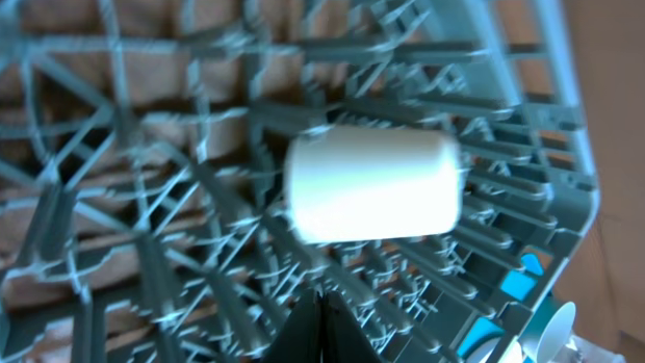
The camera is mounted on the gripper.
Q1. What's the camera depth reading for the point at (530, 125) in inches?
A1. Approx. 12.1in.

Q2. From where the camera sits, does the point at (597, 48) lie nearer than the point at (88, 21)? True or false?
A2. False.

Q3. What's the range from the camera to the point at (315, 202) in inches?
A3. Approx. 7.1in.

Q4. Compute the depth of the point at (526, 33) in camera coordinates. Answer in inches.
A4. Approx. 14.6in.

Q5. depth of the point at (269, 31)
Answer in inches.
A5. Approx. 8.5in.

Q6. How far back from the lens is the point at (40, 22) in inches?
A6. Approx. 6.2in.

Q7. What distance is there between the point at (315, 202) and the point at (269, 31) in inches?
A7. Approx. 4.6in.

